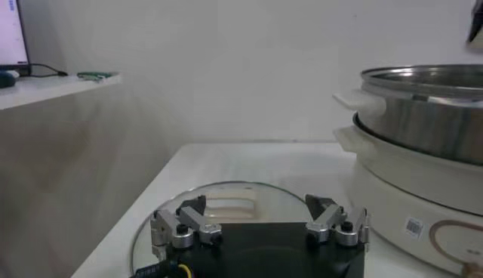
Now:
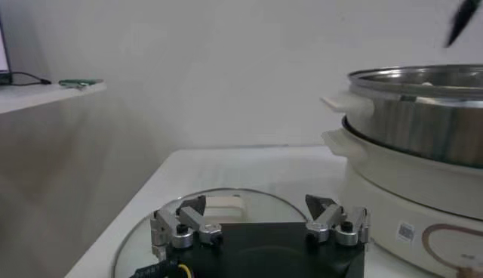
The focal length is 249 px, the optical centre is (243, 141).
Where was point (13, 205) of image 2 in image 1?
[30, 193]
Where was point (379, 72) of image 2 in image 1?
[391, 71]
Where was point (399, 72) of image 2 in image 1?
[411, 70]
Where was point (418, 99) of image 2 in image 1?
[430, 98]
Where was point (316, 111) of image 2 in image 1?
[326, 108]
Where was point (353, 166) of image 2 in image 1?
[363, 162]
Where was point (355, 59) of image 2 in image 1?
[367, 56]
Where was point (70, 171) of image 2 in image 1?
[84, 161]
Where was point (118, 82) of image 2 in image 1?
[132, 76]
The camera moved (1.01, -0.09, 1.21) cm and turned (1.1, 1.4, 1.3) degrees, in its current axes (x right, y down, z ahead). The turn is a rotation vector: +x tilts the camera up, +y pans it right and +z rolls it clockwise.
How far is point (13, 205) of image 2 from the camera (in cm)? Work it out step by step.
In image 1: (30, 193)
Lens distortion: small
With the camera's turn undone = (30, 193) rotated by (-1.1, -1.4, -1.3) degrees = (20, 204)
Parallax in x = 20 - 13 = 7 px, too small to triangulate
Depth ~ 83.5 cm
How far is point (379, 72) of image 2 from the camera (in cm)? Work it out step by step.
In image 1: (391, 71)
Lens distortion: small
With the camera's turn undone = (391, 71) rotated by (-1.1, -1.4, -1.3) degrees = (381, 74)
Parallax in x = 381 - 379 = 2 px, too small to triangulate
Depth ~ 42.1 cm
